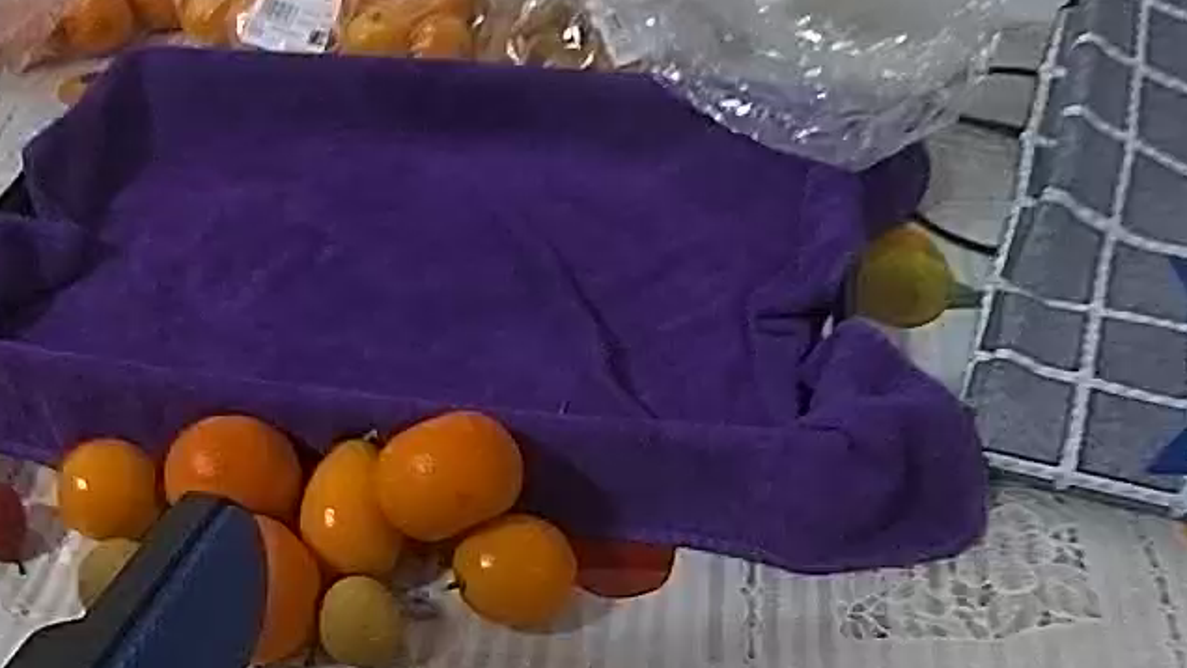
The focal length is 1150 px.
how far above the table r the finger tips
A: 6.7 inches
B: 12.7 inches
A

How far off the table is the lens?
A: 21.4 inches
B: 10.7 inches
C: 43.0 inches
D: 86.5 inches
B

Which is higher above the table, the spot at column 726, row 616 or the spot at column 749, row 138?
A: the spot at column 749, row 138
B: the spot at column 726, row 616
A

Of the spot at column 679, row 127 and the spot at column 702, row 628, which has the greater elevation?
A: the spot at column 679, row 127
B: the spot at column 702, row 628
A

